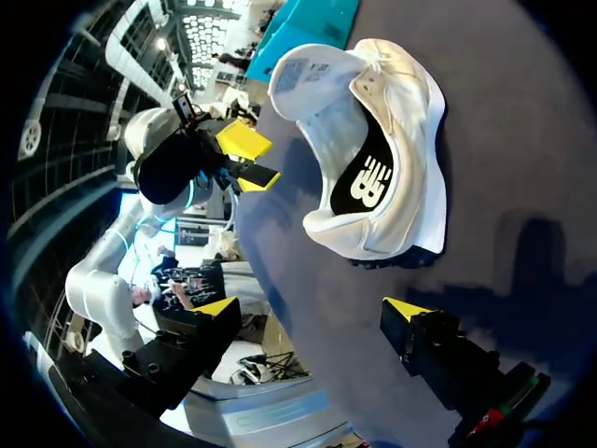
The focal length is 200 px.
**Question:** Camera distance of the white shoe at (410, 112) (centimeters)?
**Answer:** 11.6 cm

**Question:** Report the depth value at the black insole at (368, 182). Answer in centimeters.
**Answer:** 16.1 cm

**Question:** Depth to pixel (341, 252), please. Answer in centimeters.
**Answer:** 13.9 cm

